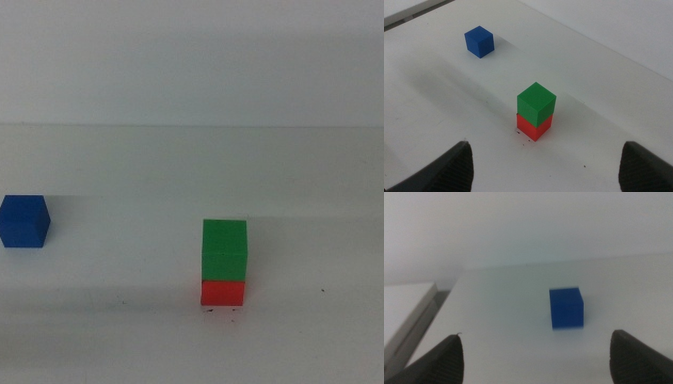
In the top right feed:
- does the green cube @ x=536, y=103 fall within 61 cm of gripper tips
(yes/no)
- Yes
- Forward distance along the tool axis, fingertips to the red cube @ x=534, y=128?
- 30.1 cm
